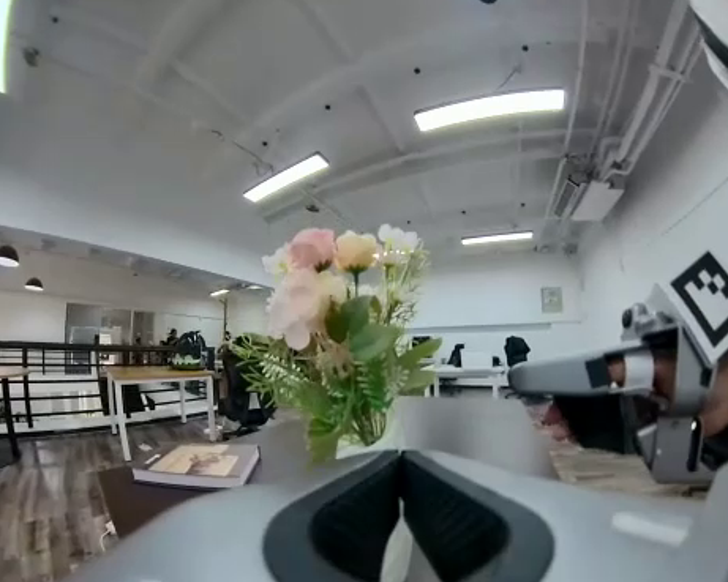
distance from camera to pixel x=379, y=212: 4.20 m
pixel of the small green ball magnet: no small green ball magnet in view
the book depth: 0.33 m
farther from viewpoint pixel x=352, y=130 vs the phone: not in frame
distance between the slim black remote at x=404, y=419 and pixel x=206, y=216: not in the image
closer one (pixel x=346, y=215, pixel x=190, y=235): pixel x=190, y=235
